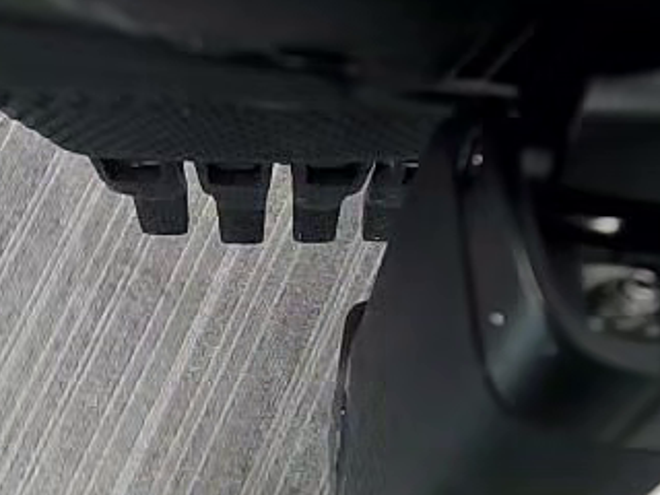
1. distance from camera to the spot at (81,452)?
54.1 cm
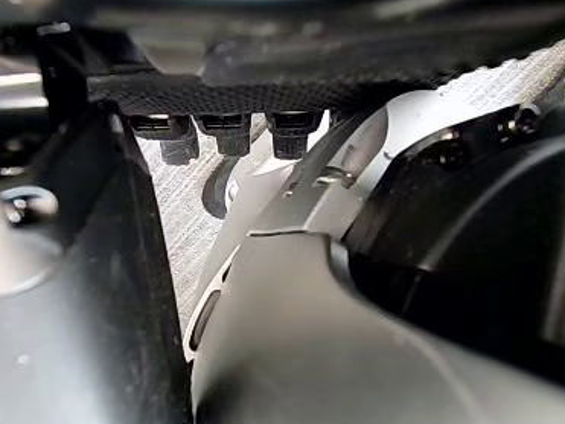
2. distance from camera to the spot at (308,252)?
8.1 cm
